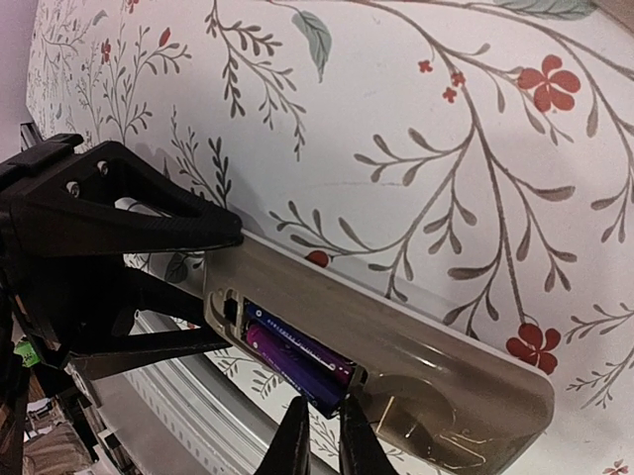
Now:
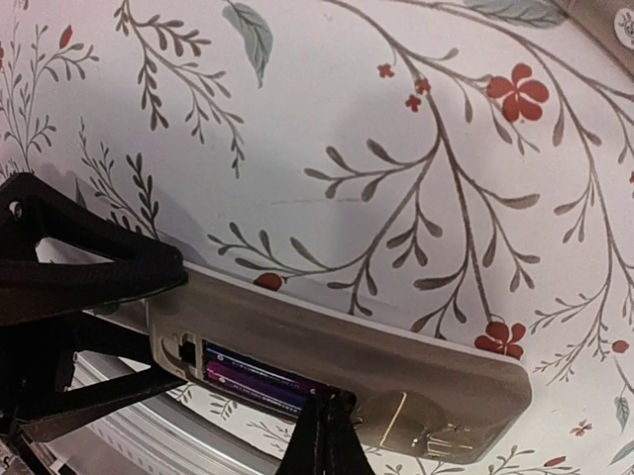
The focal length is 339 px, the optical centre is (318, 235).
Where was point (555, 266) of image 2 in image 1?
[593, 268]
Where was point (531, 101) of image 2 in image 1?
[562, 91]
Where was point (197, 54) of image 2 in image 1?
[271, 54]
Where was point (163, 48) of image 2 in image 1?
[244, 49]
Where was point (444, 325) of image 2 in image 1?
[476, 320]
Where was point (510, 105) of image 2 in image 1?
[542, 95]
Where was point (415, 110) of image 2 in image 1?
[451, 101]
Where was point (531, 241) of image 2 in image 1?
[567, 237]
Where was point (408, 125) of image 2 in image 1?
[445, 115]
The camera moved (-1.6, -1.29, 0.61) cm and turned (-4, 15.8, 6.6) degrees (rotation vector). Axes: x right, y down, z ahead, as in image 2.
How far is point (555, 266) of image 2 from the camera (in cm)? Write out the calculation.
In image 1: (593, 268)
Lens distortion: too large to triangulate
Depth ≈ 8.0 cm
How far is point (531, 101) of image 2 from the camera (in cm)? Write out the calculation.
In image 1: (562, 91)
Lens distortion: too large to triangulate
Depth ≈ 6.8 cm
